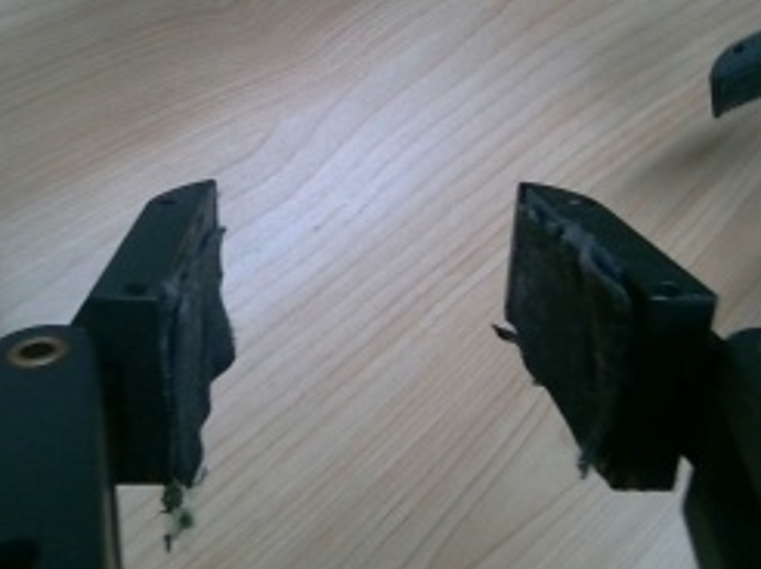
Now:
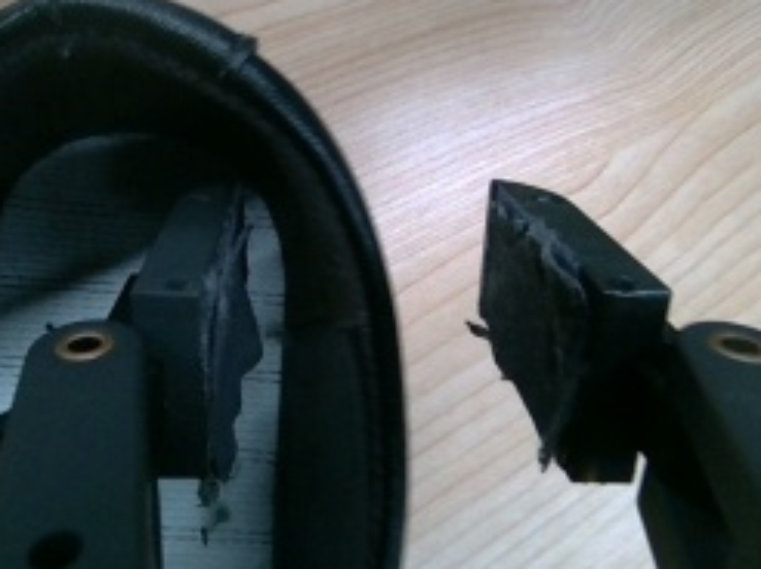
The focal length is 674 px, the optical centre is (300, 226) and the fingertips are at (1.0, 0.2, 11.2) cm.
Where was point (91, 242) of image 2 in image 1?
out of view
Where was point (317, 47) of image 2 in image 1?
out of view
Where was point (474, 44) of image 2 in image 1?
[140, 49]
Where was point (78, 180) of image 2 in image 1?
out of view
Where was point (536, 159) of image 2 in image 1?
[203, 136]
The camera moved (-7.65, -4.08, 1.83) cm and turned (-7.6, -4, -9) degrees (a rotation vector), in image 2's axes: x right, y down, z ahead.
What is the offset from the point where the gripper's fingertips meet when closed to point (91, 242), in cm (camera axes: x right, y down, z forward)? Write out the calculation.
Same point in image 1: out of view, so can't triangulate
Depth by eye ≈ 12.6 cm
Right of the camera = (x − centre x) × depth / focal length = (91 − 300) × 12.6 / 674 = -3.9 cm
Down from the camera = (y − centre y) × depth / focal length = (242 − 226) × 12.6 / 674 = 0.3 cm
Offset = (right, down, depth) − fingertips = (-3.9, 0.3, 12.6) − (1.0, 0.2, 11.2) = (-4.9, 0.1, 1.4) cm
Between the fingers? maybe
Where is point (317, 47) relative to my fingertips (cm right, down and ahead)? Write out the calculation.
Same point in image 1: out of view, so can't triangulate
Depth by eye ≈ 18.7 cm
Right of the camera = (x − centre x) × depth / focal length = (317 − 300) × 18.7 / 674 = 0.5 cm
Down from the camera = (y − centre y) × depth / focal length = (47 − 226) × 18.7 / 674 = -5.0 cm
Offset = (right, down, depth) − fingertips = (0.5, -5.0, 18.7) − (1.0, 0.2, 11.2) = (-0.5, -5.2, 7.5) cm
Between the fingers? no
